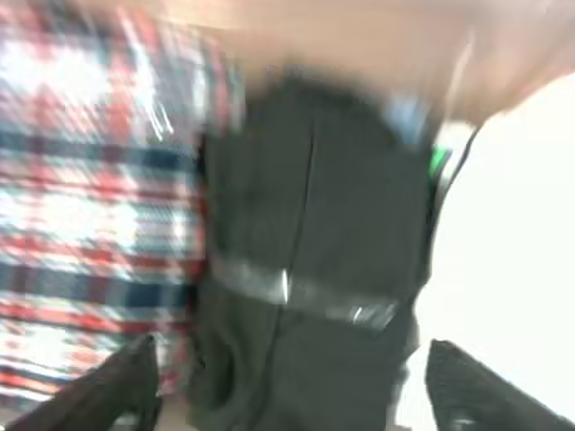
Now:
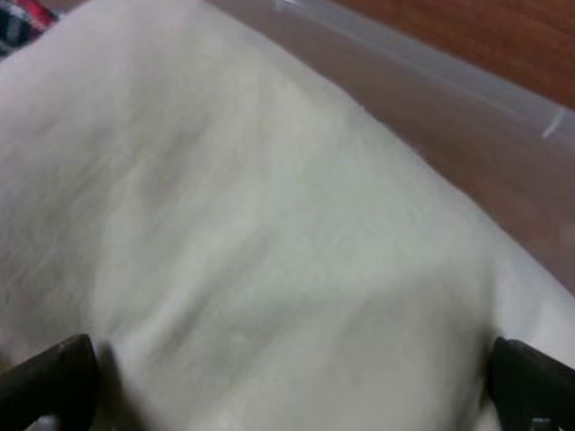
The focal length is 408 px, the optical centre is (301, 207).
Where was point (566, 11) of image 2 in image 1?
out of view
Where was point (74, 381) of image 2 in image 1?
on the gripper
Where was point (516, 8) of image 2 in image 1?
out of view
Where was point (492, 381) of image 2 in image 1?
on the gripper
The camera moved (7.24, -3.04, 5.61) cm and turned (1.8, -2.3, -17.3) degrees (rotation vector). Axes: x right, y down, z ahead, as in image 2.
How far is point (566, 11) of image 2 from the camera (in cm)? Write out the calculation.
In image 1: out of view, so can't triangulate
Estimated depth ~ 25.2 cm
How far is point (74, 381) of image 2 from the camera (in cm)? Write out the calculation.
In image 1: it moves with the camera, so can't triangulate
Estimated depth ~ 8.3 cm
